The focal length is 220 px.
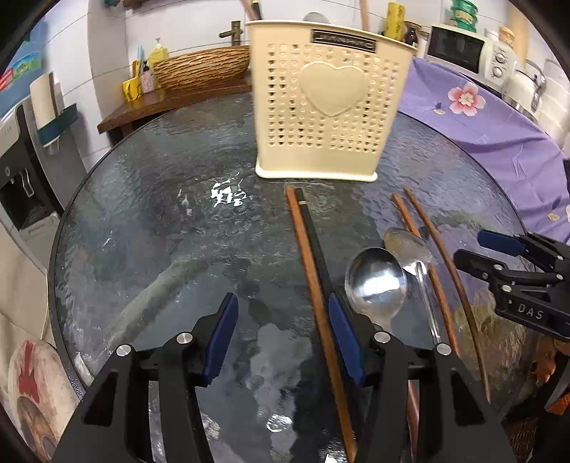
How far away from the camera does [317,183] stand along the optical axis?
220 mm

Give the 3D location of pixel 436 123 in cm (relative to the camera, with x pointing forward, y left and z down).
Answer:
(53.3, -52.0, -40.0)

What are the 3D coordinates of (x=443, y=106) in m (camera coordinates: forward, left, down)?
(0.546, -0.606, -0.508)

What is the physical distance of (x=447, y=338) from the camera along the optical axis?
11.3 centimetres

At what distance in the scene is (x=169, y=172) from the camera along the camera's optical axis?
0.23m

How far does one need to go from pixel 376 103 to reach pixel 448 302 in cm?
18.1

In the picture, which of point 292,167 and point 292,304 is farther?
point 292,167

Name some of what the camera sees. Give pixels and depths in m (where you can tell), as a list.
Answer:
- cream perforated utensil holder [322,107]: 0.161 m
- water dispenser [18,171]
- round glass table [160,221]
- microwave [460,46]
- woven basket [203,68]: 0.507 m

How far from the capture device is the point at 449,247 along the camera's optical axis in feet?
0.56

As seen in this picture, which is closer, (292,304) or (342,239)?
(292,304)

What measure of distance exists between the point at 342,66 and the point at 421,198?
0.558 ft

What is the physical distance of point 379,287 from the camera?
12.2 centimetres

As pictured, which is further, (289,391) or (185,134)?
(185,134)

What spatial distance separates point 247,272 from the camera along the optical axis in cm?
15.2

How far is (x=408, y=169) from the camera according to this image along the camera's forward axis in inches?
10.14

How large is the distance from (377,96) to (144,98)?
890 millimetres

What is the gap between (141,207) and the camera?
0.19 metres

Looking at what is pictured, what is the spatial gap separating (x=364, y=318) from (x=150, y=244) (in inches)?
6.77
